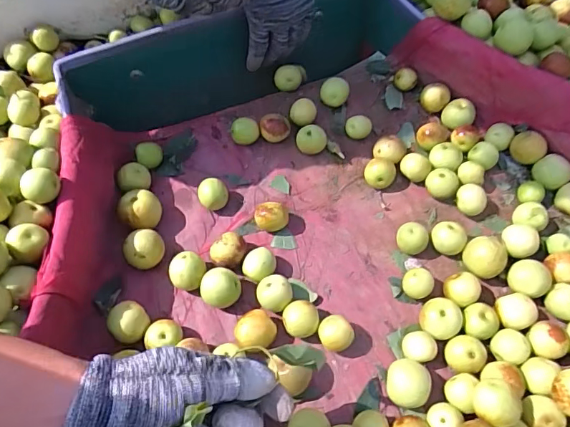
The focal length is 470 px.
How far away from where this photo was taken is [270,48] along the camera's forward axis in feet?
1.83

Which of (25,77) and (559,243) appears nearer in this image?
(559,243)

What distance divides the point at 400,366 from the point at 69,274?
0.29 meters

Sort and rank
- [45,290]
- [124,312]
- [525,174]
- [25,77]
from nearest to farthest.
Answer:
[45,290], [124,312], [525,174], [25,77]

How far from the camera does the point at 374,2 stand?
1.953 feet

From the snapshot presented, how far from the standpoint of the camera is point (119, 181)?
0.49m

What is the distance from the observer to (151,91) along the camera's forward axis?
22.73 inches

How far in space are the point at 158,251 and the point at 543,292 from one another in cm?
35.4

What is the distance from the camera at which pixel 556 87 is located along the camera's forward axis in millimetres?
448

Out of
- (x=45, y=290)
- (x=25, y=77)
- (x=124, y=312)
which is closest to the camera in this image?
(x=45, y=290)

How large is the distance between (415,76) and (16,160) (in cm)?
43.2

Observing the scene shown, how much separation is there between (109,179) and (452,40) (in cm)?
38.2

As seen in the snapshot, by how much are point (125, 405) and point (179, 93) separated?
43.2 centimetres

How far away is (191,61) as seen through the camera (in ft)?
1.84

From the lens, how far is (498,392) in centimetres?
35.1

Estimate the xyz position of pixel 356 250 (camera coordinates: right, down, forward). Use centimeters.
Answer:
(7.2, 3.7, 47.0)

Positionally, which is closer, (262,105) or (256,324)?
(256,324)

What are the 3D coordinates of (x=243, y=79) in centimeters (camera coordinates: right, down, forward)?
(-5.2, -17.0, 59.5)

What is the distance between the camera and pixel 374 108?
551 mm

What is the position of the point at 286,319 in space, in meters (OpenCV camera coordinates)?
(0.002, 0.094, 0.417)

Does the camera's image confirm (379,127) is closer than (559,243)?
No

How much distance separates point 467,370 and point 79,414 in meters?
0.31

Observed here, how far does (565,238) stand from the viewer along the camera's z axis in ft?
1.46
